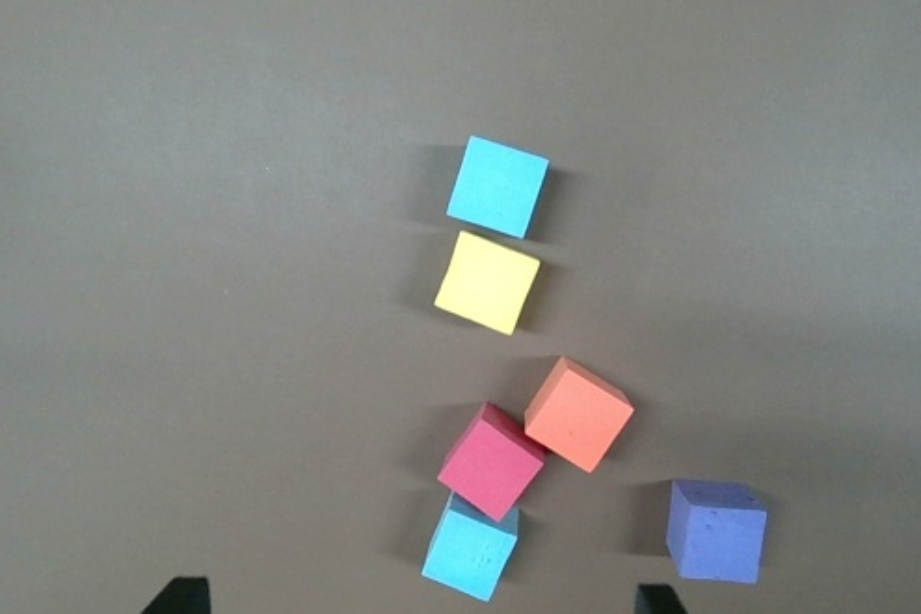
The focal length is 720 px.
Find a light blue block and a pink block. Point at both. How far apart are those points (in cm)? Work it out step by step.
Light blue block: at (497, 183), depth ~ 51.9 cm
Pink block: at (490, 466), depth ~ 55.7 cm
Offset across the image ~ 21.0 cm
Depth offset = 55.7 - 51.9 = 3.8 cm
Straight-line distance = sqrt(offset across the image**2 + depth offset**2) = sqrt(21.0**2 + 3.8**2) = 21.3 cm
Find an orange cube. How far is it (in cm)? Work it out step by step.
Location: (577, 413)
Edge pixels: (540, 391), (614, 438)
Size in pixels = sqrt((614 - 540)**2 + (438 - 391)**2) = 88 px
Actual size ~ 6.6 cm
Distance = focal length * actual size / size in pixels = 720 * 6.6 / 88 = 54.0 cm
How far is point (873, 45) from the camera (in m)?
0.55
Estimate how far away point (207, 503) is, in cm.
63.9
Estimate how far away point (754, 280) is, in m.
0.58
